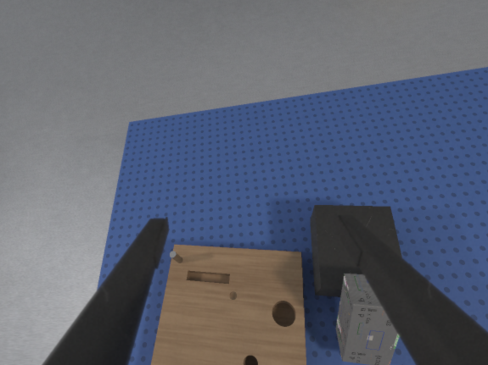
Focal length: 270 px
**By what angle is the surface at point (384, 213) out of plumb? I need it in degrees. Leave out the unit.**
90

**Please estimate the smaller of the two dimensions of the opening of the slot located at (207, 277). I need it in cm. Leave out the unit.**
1.1

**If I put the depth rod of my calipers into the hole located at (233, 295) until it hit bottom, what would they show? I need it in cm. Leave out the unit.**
0.4

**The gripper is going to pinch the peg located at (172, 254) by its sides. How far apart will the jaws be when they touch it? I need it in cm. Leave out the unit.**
0.8

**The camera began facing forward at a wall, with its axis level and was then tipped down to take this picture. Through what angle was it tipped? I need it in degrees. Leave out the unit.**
60

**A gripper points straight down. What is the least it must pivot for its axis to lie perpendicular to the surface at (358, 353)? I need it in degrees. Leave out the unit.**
58

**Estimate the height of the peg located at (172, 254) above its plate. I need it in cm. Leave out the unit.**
2.7

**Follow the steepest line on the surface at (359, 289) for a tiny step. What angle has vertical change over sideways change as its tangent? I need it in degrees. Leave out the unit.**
32

